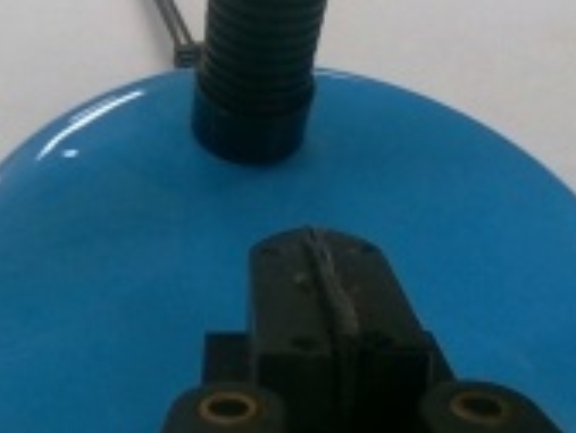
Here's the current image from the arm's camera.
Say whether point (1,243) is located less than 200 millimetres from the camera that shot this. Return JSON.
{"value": true}
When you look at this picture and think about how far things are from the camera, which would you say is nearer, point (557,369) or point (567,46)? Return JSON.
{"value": "point (557,369)"}
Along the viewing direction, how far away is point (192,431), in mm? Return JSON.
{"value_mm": 68}
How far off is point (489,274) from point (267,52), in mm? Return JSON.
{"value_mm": 59}
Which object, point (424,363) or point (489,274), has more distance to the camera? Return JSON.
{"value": "point (489,274)"}
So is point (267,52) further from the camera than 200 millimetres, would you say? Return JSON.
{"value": false}
